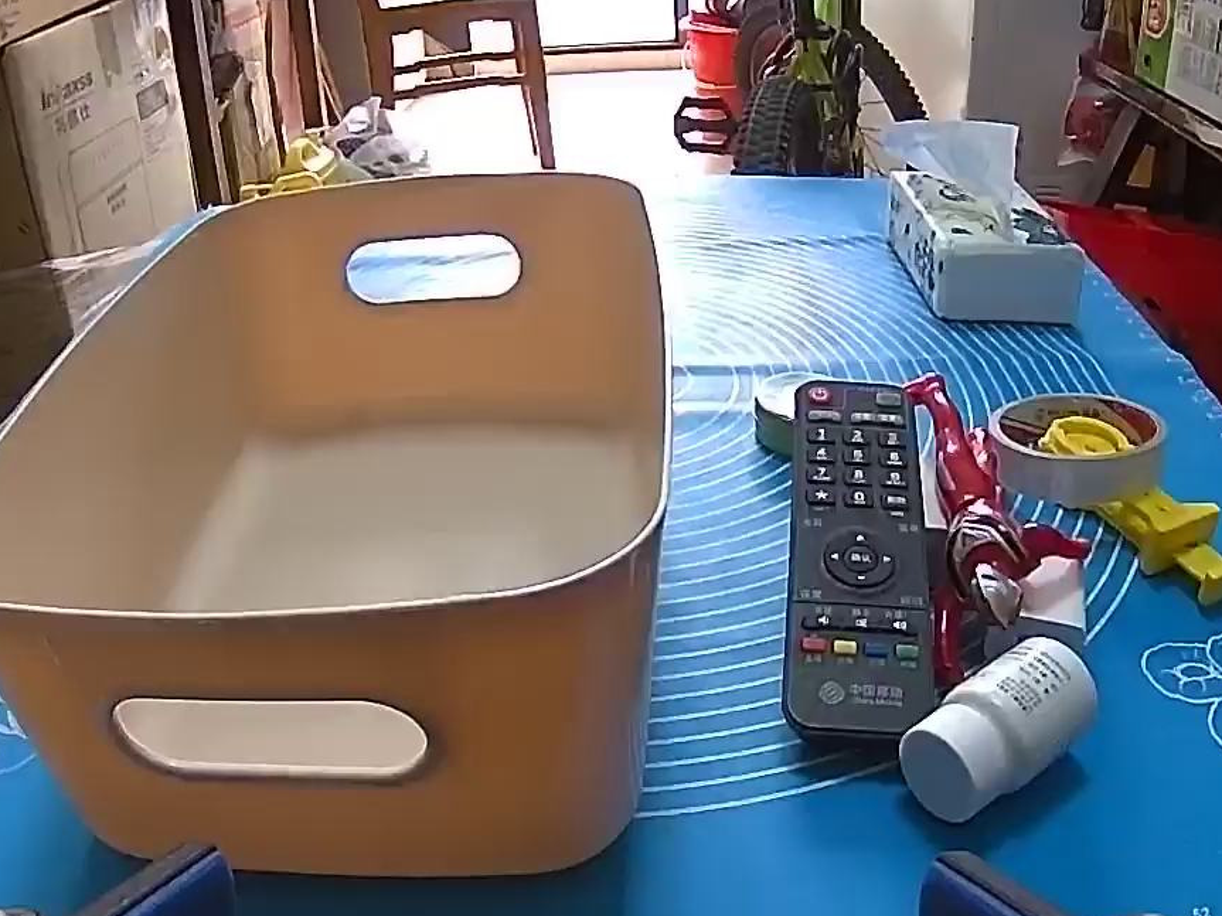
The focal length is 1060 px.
### Regardless of distance from the camera, which is larger, the white pill bottle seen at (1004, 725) or the black remote control?
The black remote control

### Considering only the image's vertical axis, to reach the beige bin seen at (296, 571), which way does the white pill bottle need to move?
Up

### The beige bin seen at (296, 571) is fixed in place; which horizontal direction should the white pill bottle be shifted to reach it?
Left

### right or left: to end up in the horizontal centre of the frame, which way does the black remote control move?
Left

